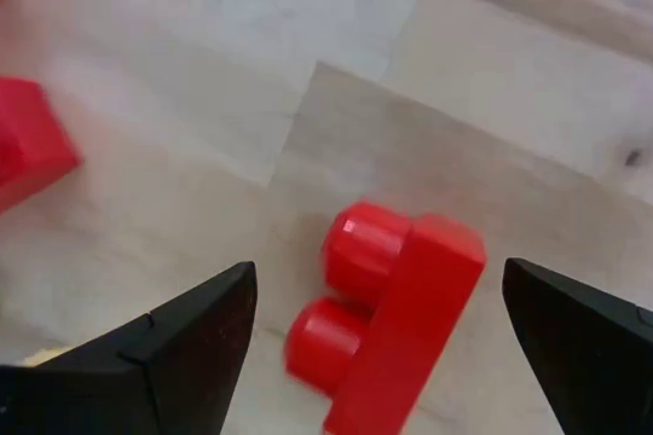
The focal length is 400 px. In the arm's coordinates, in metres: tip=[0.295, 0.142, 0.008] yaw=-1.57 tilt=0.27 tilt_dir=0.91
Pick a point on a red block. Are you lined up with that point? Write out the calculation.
Red block: at (22, 156)
Going straight down, the gripper lands at: (390, 282)
Gap right in the picture ≈ -0.111 m
Gap up in the picture ≈ 0.033 m
Picture right, in the arm's axes = (cos(yaw), sin(yaw)) = (cos(-1.57), sin(-1.57)) = (0.001, -1.000)
Picture up, in the arm's axes = (-sin(yaw), cos(yaw)) = (1.000, 0.001)
Move = gap right × picture right + gap up × picture up = -0.111 × (0.001, -1.000) + 0.033 × (1.000, 0.001) = (0.033, 0.111) m
Goal = tip + move = (0.295, 0.142) + (0.033, 0.111) = (0.328, 0.253) m
Distance to move = √(0.033² + 0.111²) = 0.116 m
Lined up (within 0.02 m)? 0.116 ≥ 0.02, so no
